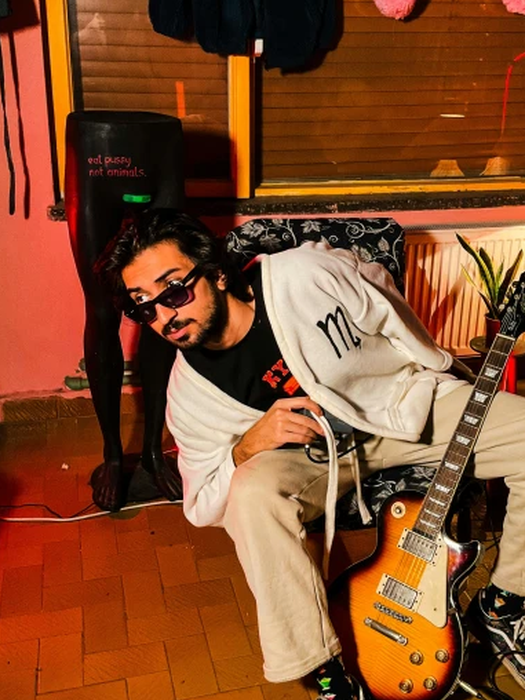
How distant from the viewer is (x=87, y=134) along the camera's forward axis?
2.45 m

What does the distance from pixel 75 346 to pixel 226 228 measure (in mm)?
733

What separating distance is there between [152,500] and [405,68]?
74.8 inches

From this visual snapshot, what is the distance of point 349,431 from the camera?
2.03 meters

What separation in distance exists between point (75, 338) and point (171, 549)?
1.02 meters

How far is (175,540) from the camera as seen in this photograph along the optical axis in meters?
2.65

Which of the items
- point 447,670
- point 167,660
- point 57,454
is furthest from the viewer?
point 57,454

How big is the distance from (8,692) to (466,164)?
8.46ft

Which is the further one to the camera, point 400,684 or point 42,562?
point 42,562

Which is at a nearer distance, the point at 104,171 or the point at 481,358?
the point at 104,171

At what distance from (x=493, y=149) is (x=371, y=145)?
0.54 metres

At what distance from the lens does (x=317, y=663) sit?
5.87 ft

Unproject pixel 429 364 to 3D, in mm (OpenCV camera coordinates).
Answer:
(432, 37, 2179)

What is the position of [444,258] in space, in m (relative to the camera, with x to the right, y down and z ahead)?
(0.73, -0.37, 3.38)

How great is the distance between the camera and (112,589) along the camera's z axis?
2434 mm

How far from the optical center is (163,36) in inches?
119

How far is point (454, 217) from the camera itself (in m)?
3.44

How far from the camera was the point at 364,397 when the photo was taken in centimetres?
207

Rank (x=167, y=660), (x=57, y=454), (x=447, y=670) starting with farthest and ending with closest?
(x=57, y=454) → (x=167, y=660) → (x=447, y=670)

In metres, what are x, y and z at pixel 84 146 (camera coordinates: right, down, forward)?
(-0.51, -0.59, 2.46)

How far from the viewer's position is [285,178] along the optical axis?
335cm

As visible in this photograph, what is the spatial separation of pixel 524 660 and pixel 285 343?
0.97 m

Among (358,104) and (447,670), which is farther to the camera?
(358,104)
